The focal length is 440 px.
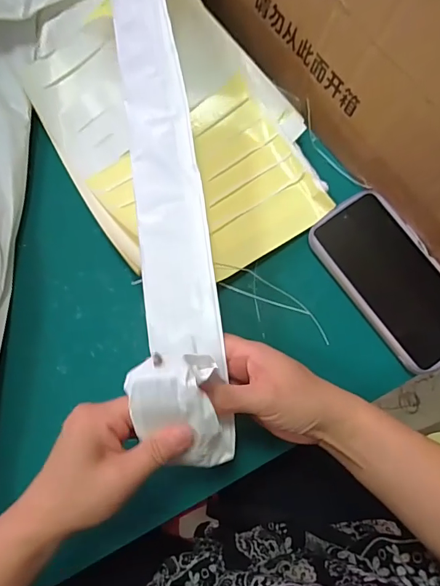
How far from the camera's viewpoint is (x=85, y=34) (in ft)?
1.472

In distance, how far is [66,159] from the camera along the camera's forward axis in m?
0.449

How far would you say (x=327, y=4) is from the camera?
0.406m

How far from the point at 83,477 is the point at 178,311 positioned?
14.1 cm

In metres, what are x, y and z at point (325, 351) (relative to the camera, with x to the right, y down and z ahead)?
(0.096, 0.056, 0.407)

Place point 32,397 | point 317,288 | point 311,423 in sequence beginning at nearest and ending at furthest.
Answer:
point 311,423 < point 32,397 < point 317,288

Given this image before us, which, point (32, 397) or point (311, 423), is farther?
point (32, 397)

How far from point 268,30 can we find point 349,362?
12.78 inches

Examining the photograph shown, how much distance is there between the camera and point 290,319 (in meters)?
0.413

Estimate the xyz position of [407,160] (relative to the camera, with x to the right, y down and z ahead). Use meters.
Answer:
(0.155, -0.106, 0.400)

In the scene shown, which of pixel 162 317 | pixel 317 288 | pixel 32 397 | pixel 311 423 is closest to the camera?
pixel 311 423

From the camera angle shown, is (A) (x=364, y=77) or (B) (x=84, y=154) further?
(B) (x=84, y=154)

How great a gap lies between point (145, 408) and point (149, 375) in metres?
0.021

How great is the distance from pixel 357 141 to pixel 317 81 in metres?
0.067

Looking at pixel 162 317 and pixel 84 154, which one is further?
pixel 84 154

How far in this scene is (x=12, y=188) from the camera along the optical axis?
423mm

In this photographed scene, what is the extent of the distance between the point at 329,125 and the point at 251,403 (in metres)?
0.297

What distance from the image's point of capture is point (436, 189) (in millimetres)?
392

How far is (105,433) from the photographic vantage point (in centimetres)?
26.1

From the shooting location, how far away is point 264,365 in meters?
0.317

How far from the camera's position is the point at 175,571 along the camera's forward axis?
399mm

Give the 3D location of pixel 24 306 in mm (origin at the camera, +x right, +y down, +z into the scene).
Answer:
(-181, 14, 406)

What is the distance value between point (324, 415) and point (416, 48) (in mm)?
275
